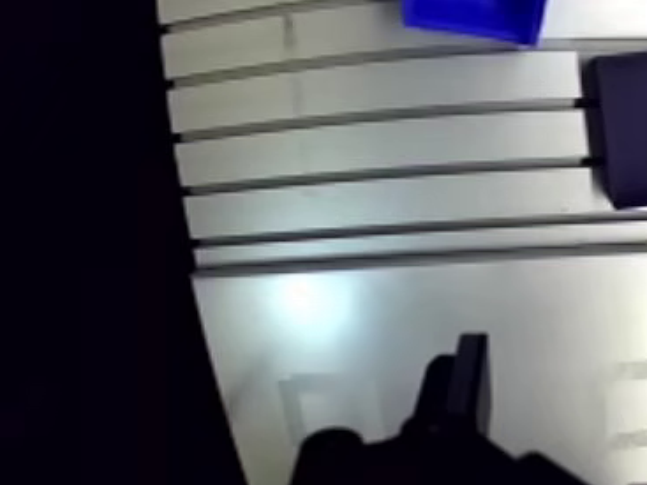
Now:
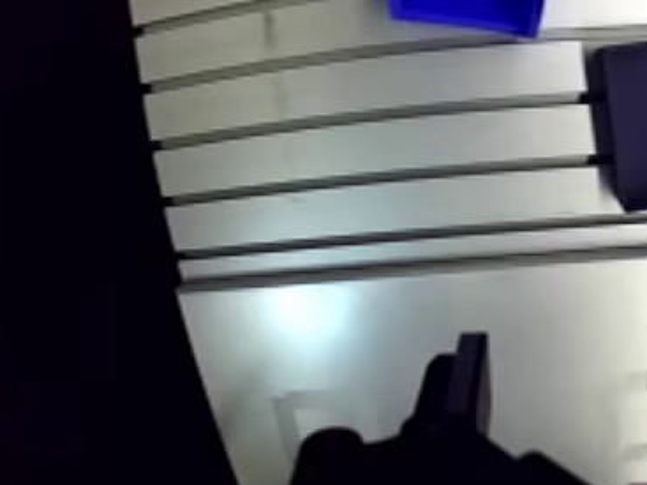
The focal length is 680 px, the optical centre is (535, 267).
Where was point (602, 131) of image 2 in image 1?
[595, 134]
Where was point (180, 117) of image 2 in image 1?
[201, 112]
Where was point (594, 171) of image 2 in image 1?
[588, 172]
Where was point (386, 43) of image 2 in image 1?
[398, 48]
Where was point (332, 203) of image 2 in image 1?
[342, 196]
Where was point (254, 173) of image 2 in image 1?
[270, 166]
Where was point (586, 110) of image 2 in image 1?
[580, 114]
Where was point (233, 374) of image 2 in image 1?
[242, 357]
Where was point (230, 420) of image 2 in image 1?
[236, 401]
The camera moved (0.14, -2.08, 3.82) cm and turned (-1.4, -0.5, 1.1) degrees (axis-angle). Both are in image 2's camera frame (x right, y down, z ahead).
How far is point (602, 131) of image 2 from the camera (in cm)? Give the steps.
Same point in image 1: (595, 134)
Lens distortion: small
Without the rotation = (595, 134) rotated by (1.4, 0.5, -1.1) degrees = (599, 115)
Parallax in y = 115 - 131 = -16 px
Pixels from centre = 115 - 267 = -152 px
Depth = (focal length * move down - pixels from centre * move ahead) / parallax = (680 * (-2.08) - (-152) * 3.82) / (-16) = (-1414.4 - (-580.64)) / (-16) = -833.76 / (-16) = 52.1 cm
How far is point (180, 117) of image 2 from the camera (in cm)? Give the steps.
Same point in image 1: (201, 112)
Lens distortion: too large to triangulate
Depth by eye ≈ 49.2 cm
